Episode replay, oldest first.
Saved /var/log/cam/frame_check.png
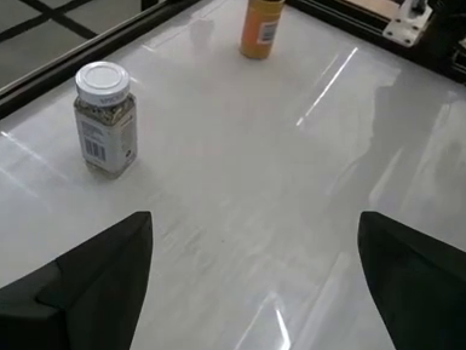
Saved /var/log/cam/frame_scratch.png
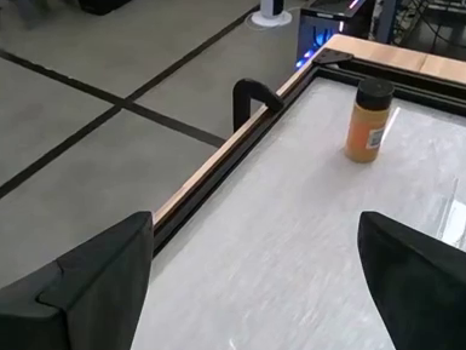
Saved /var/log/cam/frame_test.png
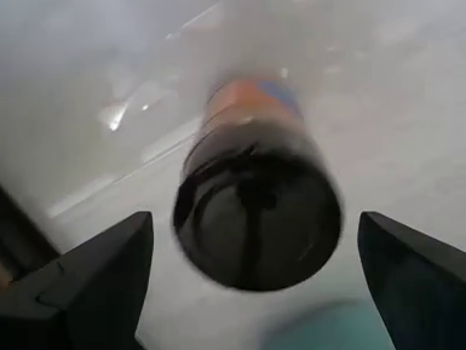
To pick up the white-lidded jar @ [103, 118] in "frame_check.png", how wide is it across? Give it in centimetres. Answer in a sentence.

Side to side, the width of the white-lidded jar @ [103, 118] in "frame_check.png" is about 5.3 centimeters.

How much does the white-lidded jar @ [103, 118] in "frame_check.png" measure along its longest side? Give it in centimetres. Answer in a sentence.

At its longest, the white-lidded jar @ [103, 118] in "frame_check.png" measures roughly 11.0 centimeters.

